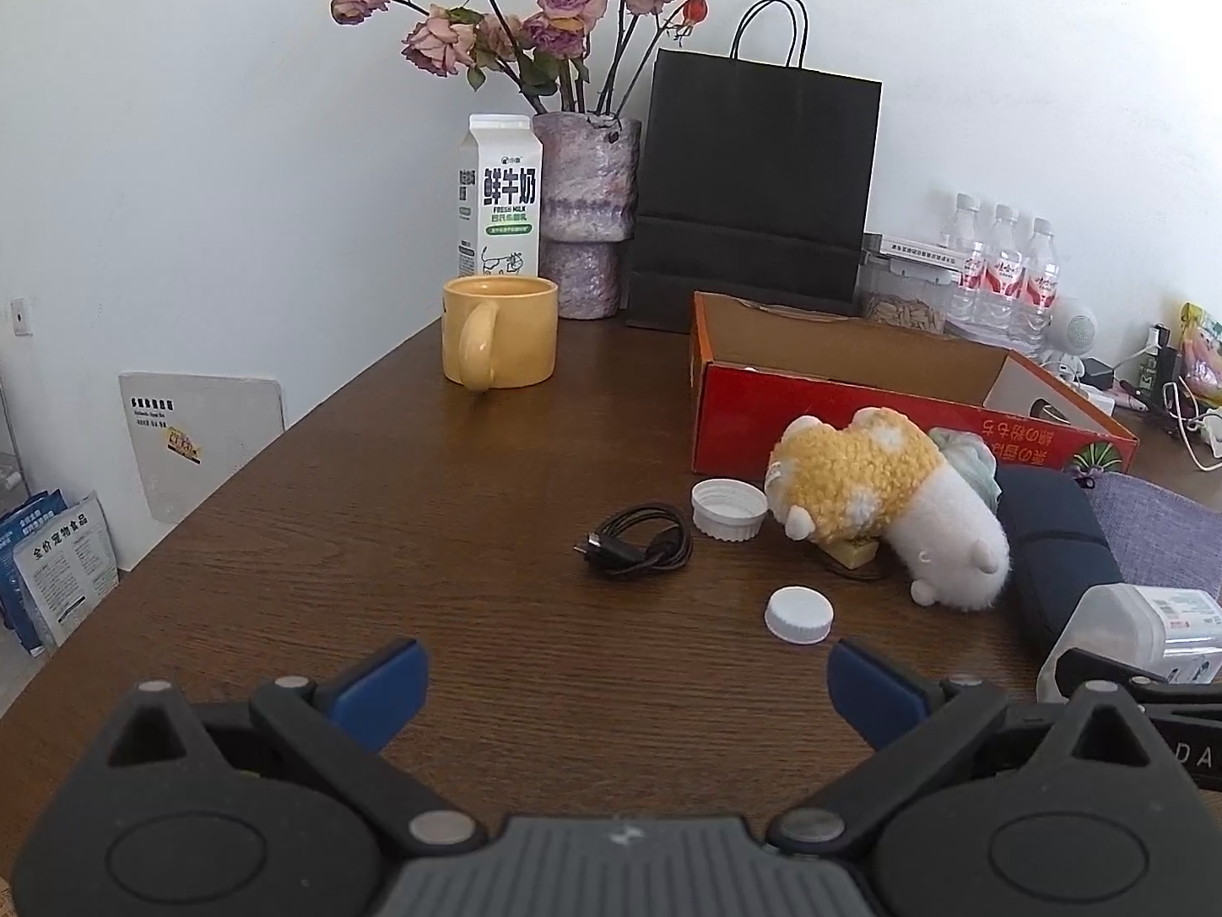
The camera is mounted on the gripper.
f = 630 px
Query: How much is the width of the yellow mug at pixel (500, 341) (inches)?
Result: about 3.7 in
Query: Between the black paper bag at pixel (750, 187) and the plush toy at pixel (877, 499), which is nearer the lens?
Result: the plush toy
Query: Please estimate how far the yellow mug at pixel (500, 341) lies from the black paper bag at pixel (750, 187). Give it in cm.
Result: about 35.5 cm
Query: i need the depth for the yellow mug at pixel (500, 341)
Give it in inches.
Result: about 18.6 in
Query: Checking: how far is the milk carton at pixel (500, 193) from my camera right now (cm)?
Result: about 59.7 cm
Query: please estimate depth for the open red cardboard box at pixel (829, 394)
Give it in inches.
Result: about 13.9 in
